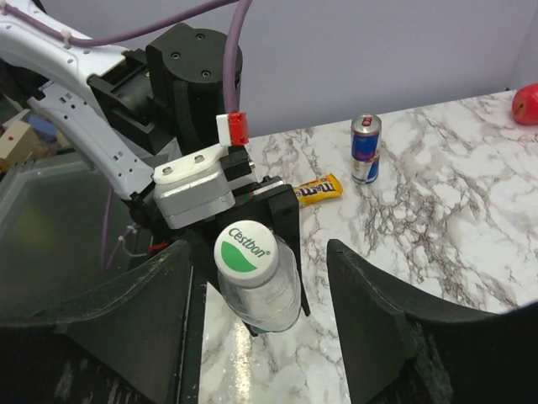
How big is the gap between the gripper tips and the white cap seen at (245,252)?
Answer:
11 mm away.
